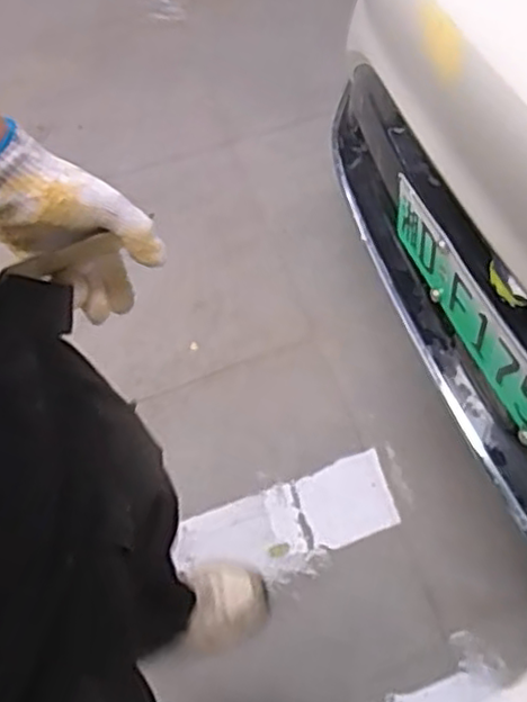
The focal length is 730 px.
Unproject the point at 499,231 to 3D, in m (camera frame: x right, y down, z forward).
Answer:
(0.260, -0.131, 0.767)

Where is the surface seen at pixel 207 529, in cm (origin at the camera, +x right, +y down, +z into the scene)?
(-7.8, 27.7, 132.3)

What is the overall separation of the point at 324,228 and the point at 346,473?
512 millimetres

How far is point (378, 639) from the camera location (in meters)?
1.234

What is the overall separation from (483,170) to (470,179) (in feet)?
0.120

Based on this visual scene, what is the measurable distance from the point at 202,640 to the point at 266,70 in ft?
4.421

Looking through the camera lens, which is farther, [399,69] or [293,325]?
[293,325]

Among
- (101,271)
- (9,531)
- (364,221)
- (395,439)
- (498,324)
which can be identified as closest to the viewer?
(9,531)

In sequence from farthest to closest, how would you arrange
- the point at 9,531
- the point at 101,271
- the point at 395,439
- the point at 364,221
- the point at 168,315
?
the point at 168,315
the point at 395,439
the point at 364,221
the point at 101,271
the point at 9,531

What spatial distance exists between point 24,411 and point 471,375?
30.38 inches

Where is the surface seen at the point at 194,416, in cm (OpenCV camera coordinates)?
(-11.5, 10.7, 144.0)

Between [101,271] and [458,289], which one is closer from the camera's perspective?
[101,271]

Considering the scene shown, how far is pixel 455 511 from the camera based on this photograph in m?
1.307

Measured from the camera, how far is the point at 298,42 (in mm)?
1945

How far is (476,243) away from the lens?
0.820m

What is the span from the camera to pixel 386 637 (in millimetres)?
1234

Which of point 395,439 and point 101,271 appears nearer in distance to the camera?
point 101,271

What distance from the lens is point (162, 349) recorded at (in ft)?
4.950

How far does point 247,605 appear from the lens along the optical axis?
1249 millimetres

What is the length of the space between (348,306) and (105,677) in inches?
38.86

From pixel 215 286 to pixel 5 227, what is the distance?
1.009 metres

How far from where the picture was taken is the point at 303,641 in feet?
4.086

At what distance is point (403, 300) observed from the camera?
1158mm
